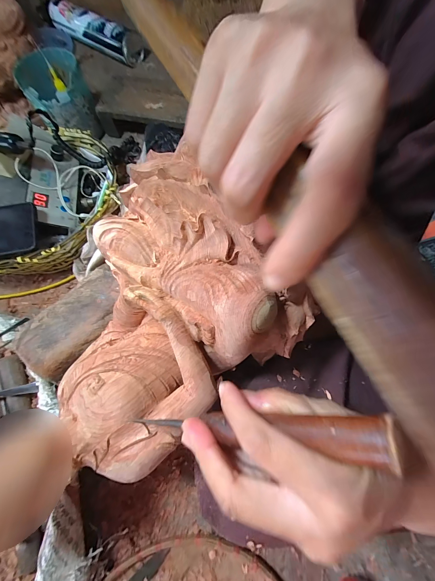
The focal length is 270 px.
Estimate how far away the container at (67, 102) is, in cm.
49.3
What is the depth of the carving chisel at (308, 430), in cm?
16.6
